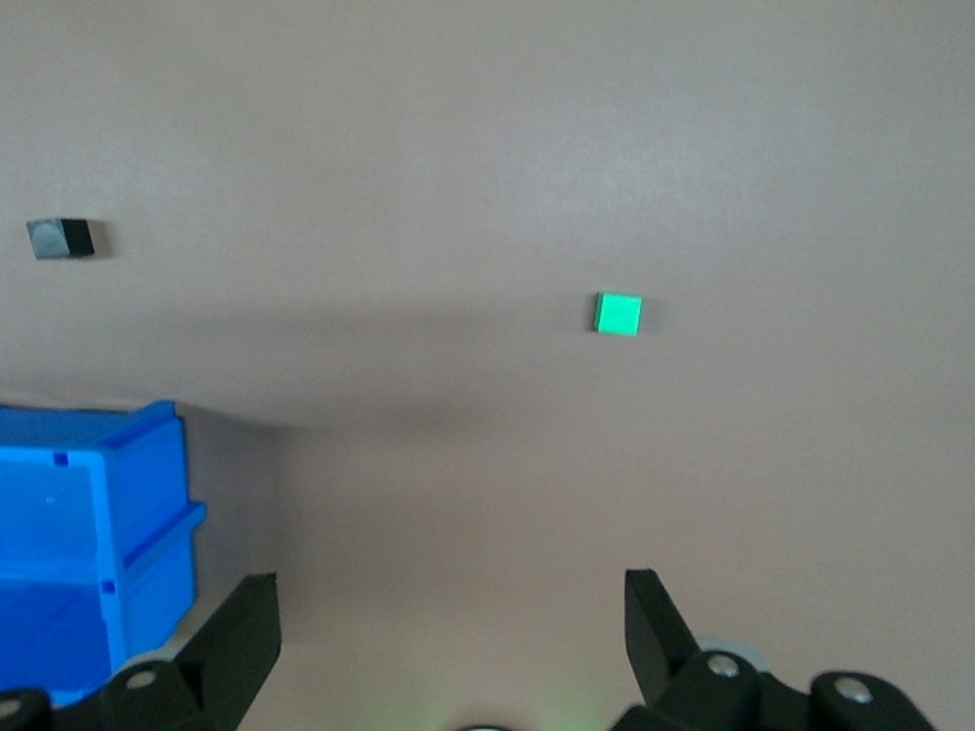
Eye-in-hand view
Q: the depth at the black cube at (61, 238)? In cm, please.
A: 54cm, roughly.
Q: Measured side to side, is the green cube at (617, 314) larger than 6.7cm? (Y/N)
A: N.
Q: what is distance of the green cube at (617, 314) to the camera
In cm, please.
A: Its depth is about 55cm.
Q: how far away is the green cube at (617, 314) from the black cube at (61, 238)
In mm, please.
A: 523mm
